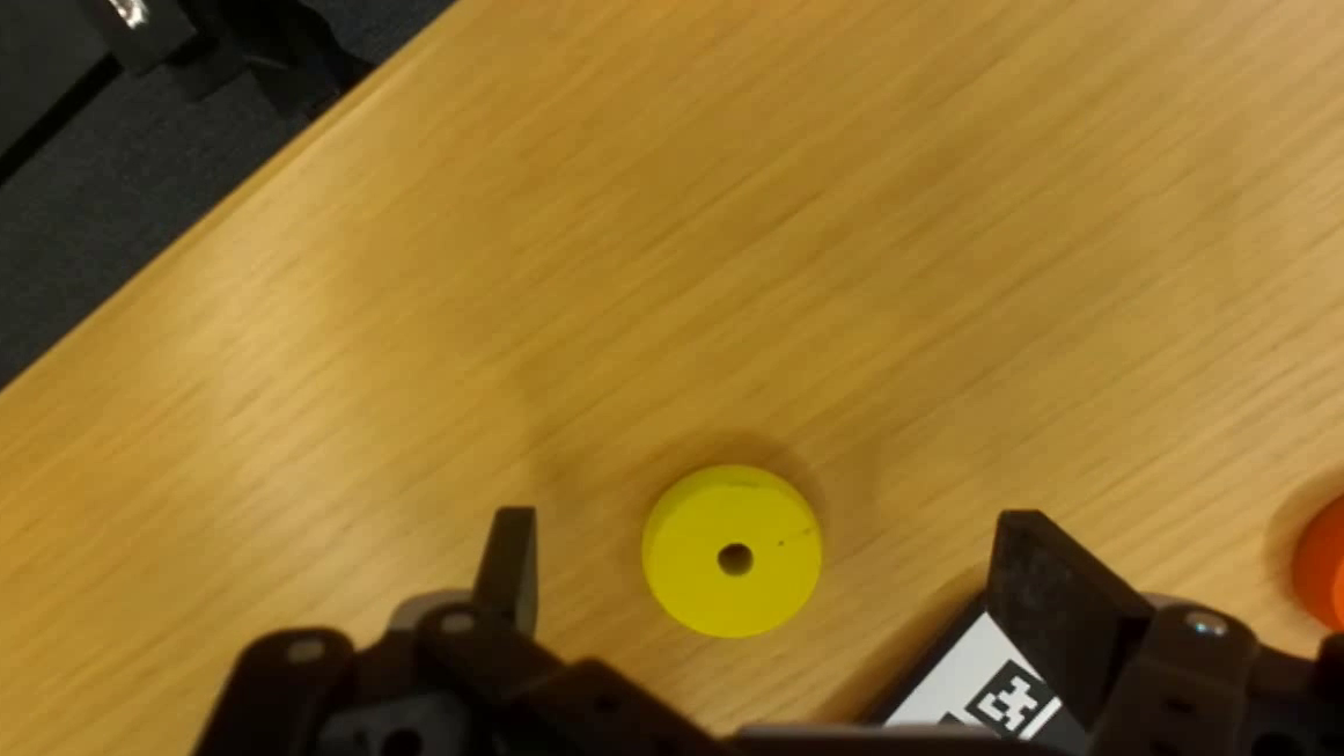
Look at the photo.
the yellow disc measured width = 3.7 cm
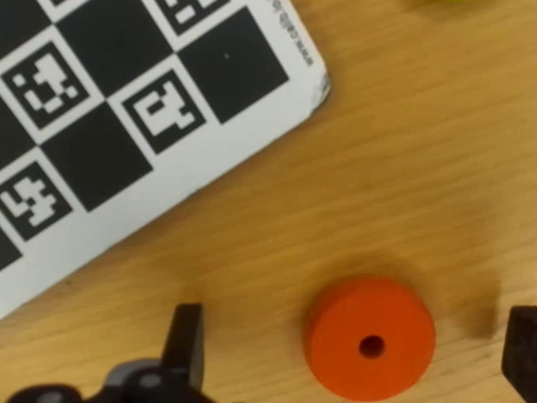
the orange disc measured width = 3.7 cm
